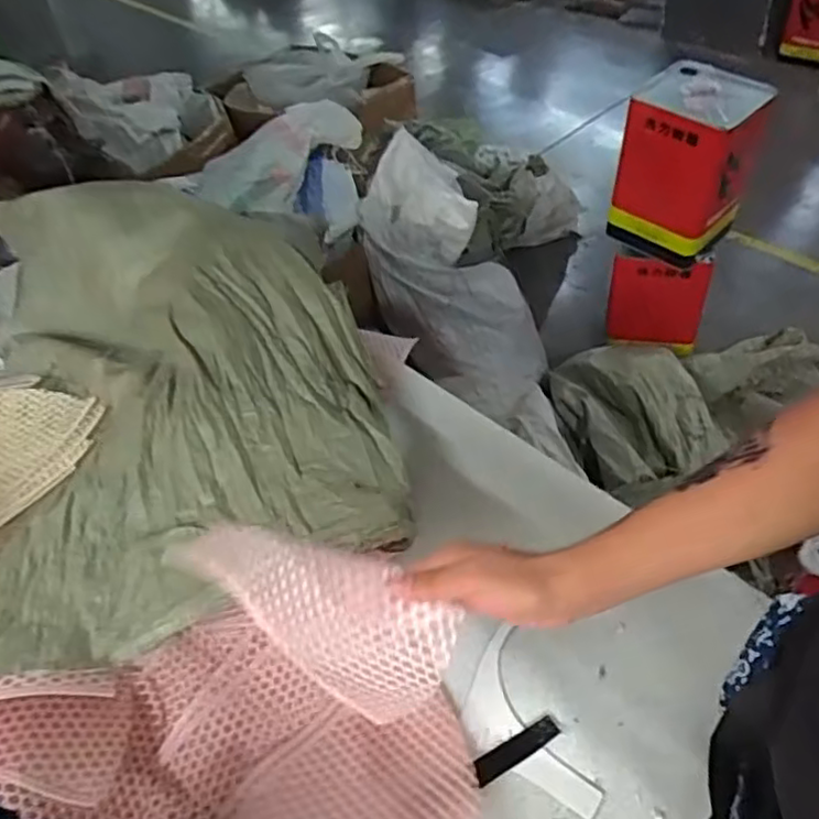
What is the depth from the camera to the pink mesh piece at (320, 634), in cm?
50.6
